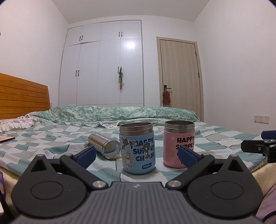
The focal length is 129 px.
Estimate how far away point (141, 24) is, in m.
2.28
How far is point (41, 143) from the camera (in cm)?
46.2
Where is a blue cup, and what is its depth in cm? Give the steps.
Position in the image: (137, 148)
Edge pixels: (120, 149), (154, 147)
Span in pixels = √((154 − 120)² + (149 − 147)²) = 34 px
Actual span ≈ 7.6 cm
Depth = focal length × actual span ÷ span in pixels = 129 × 7.6 ÷ 34 = 28.8 cm
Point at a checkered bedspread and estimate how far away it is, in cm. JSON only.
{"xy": [52, 138], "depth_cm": 58.5}
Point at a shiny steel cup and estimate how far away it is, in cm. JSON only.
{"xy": [104, 145], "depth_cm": 36.3}
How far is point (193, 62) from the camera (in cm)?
234.5
